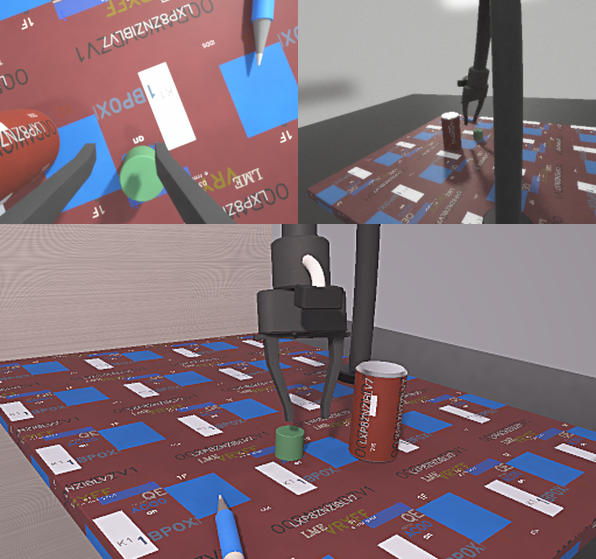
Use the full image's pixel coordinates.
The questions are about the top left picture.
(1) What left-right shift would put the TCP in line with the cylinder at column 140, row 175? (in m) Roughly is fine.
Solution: 0.01 m to the right
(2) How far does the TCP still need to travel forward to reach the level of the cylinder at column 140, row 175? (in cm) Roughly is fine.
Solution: 2 cm
